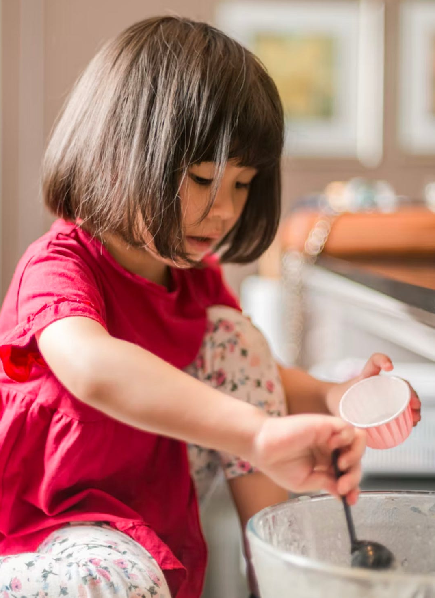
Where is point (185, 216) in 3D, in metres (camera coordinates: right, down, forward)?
(-0.03, -0.08, 0.83)

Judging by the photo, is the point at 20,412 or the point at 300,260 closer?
the point at 20,412

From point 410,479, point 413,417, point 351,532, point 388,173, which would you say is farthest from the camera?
point 388,173

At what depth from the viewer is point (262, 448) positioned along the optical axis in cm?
59

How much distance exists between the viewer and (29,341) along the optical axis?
2.46 feet

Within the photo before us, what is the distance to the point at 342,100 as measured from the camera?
3.50m

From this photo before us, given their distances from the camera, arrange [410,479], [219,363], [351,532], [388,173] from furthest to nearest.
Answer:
[388,173] > [410,479] > [219,363] > [351,532]

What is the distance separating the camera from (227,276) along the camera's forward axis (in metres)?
3.44

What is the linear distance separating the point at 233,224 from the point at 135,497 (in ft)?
1.04

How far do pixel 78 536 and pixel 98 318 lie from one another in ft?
0.71

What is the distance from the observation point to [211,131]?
2.67ft

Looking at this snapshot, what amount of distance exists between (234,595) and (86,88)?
58 centimetres

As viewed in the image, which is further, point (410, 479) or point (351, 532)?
point (410, 479)

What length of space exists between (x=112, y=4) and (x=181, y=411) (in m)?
3.02

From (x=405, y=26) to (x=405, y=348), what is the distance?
7.32 feet

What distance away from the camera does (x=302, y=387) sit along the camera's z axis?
40.3 inches

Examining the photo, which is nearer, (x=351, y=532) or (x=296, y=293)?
(x=351, y=532)

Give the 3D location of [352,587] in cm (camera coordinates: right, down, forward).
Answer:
(8, 17, 50)

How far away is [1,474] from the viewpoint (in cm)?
82

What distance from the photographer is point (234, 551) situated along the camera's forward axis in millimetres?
1069

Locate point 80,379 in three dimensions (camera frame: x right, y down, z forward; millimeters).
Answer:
(-109, 64, 661)

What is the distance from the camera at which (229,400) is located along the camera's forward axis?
0.62 m

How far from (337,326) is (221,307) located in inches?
36.3
